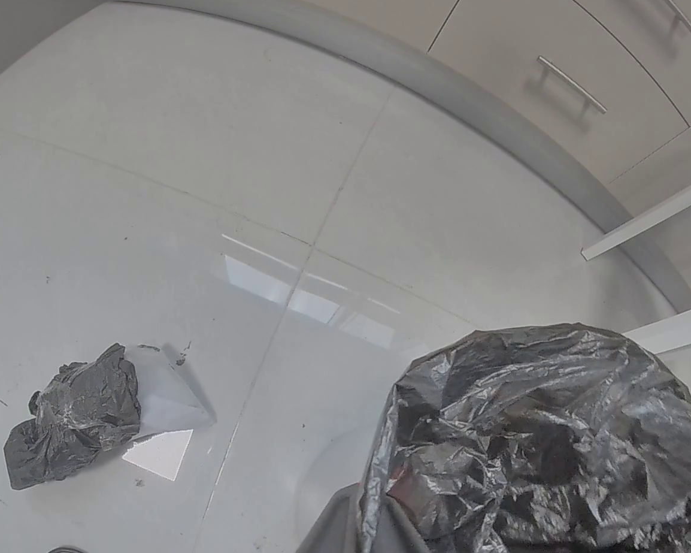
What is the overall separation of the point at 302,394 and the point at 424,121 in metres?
0.552

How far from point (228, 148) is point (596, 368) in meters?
0.469

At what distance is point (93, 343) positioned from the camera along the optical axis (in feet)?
0.879

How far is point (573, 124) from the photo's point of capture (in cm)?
47.9

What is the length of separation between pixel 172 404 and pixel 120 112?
1.469ft

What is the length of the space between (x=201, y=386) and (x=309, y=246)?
0.678ft

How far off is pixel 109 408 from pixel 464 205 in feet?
1.801

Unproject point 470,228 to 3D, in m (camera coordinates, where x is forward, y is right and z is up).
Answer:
(0.493, 0.206, 0.084)

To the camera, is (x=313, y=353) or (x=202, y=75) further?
(x=202, y=75)

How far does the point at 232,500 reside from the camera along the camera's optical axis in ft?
0.797

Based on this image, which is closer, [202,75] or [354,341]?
[354,341]

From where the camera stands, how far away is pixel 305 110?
0.496 meters

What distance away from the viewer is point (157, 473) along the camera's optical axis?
0.234 meters

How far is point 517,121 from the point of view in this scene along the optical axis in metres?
0.558

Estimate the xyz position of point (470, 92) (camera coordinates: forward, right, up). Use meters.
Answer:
(0.555, 0.240, 0.373)

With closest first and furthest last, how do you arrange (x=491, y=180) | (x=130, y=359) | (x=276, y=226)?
(x=130, y=359)
(x=276, y=226)
(x=491, y=180)

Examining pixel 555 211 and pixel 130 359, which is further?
pixel 555 211

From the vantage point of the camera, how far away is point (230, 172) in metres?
0.403

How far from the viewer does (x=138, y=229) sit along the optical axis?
334 mm

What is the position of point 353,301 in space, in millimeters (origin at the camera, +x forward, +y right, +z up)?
(374, 10, -30)

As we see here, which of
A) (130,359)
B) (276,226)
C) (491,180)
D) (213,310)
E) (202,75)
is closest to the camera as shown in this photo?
(130,359)

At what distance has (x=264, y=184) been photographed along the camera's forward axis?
0.409 metres

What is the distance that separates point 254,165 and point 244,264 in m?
0.153
